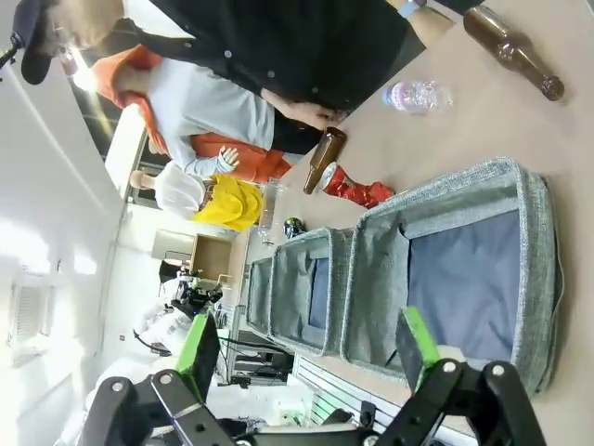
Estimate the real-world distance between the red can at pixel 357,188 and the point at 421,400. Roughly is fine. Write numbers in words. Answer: Four hundred sixty-six millimetres.
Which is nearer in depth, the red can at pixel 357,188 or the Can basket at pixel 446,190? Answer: The Can basket.
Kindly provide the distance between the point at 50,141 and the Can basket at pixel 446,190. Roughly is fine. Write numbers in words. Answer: Three thousand one hundred seventy-one millimetres.
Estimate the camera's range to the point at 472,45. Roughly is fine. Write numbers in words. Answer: Three hundred ninety-seven millimetres.
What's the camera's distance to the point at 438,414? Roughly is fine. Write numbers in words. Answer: Eighty-three millimetres.
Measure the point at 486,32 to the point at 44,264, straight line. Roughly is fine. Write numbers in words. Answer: Three thousand five hundred sixteen millimetres.
